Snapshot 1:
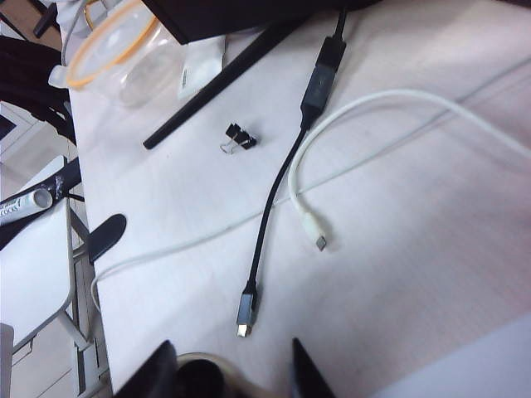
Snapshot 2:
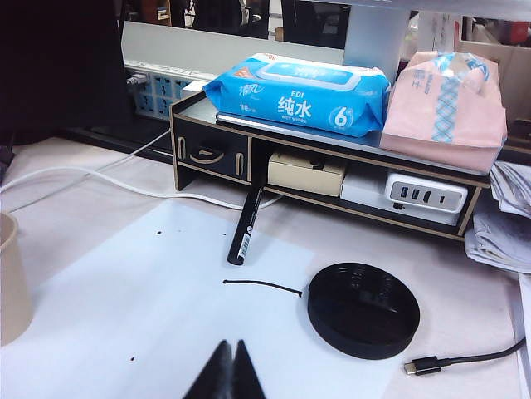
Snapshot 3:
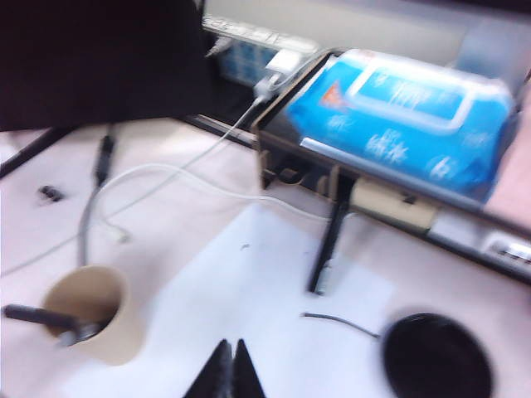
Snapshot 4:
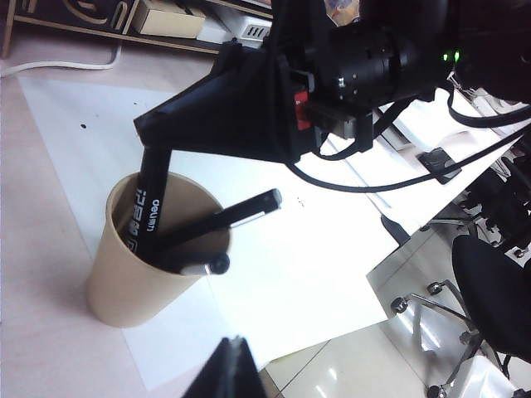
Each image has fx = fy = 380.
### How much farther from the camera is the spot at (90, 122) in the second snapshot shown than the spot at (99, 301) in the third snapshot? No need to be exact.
17 centimetres

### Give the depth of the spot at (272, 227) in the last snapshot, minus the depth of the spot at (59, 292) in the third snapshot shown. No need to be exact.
6 centimetres

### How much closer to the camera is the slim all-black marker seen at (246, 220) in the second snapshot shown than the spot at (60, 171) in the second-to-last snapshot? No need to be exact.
16 centimetres

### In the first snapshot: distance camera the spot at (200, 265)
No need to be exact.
Approx. 31 centimetres

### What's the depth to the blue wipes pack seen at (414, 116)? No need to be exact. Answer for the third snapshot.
Approx. 36 centimetres

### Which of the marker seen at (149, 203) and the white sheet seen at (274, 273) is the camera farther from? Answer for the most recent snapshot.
The white sheet

